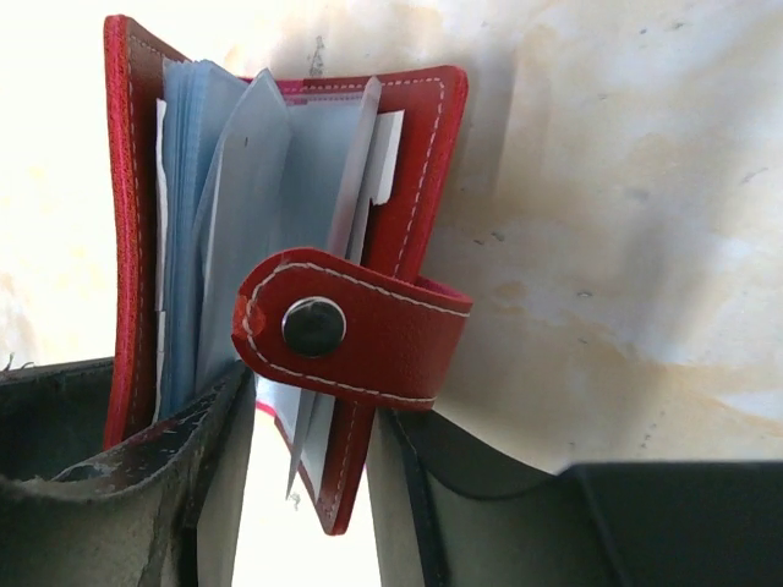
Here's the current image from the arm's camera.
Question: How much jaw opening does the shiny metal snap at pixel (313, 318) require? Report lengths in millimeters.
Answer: 11 mm

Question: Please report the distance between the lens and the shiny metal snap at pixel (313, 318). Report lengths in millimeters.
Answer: 88 mm

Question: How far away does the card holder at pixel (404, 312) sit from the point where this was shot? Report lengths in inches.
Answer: 3.6 in

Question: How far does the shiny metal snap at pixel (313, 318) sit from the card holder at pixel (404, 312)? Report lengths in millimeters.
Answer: 16 mm

